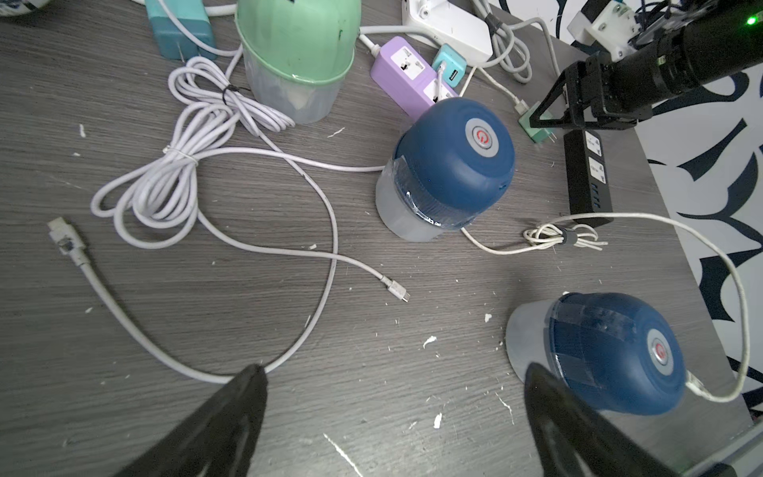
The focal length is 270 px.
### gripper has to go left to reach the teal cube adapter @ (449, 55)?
No.

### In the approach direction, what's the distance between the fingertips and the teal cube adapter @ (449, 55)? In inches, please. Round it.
13 inches ahead.

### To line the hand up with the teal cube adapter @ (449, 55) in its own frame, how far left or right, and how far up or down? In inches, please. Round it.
The gripper should go 3 inches right and 5 inches up.

